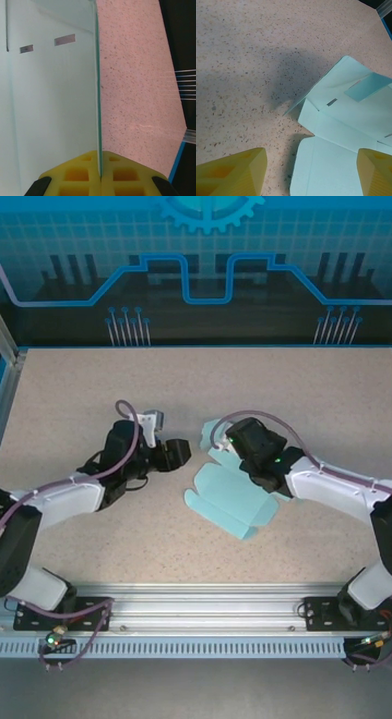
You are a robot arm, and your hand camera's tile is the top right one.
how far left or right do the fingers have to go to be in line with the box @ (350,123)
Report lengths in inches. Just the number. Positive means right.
2.6

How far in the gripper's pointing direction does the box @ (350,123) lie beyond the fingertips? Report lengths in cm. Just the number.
15.8

